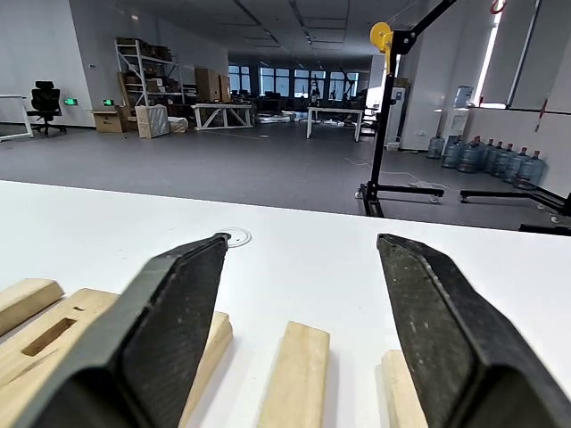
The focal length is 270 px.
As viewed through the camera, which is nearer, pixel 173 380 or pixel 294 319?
pixel 173 380

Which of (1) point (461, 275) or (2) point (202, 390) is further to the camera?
(2) point (202, 390)

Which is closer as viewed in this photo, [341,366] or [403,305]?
[403,305]

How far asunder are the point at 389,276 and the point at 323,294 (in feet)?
0.661

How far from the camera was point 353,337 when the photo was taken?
236 millimetres

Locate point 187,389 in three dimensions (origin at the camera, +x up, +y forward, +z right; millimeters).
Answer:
(-43, 73, -29)

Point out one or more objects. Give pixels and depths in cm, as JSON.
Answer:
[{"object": "slotted leg", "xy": [53, 334], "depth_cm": 20.1}]

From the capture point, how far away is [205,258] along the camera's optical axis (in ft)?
0.274

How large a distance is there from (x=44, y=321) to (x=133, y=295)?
0.220m

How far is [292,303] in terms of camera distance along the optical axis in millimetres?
271

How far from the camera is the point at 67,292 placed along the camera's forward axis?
0.898 feet

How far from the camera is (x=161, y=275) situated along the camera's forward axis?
66mm

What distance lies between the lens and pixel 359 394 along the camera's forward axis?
0.190 meters

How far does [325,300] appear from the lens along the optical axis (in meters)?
0.279

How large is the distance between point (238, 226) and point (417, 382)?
0.376 m

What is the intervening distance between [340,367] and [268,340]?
63 millimetres

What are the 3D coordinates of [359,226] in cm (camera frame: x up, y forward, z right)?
(0.3, 44.0, 10.4)

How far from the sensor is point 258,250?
36.3 centimetres
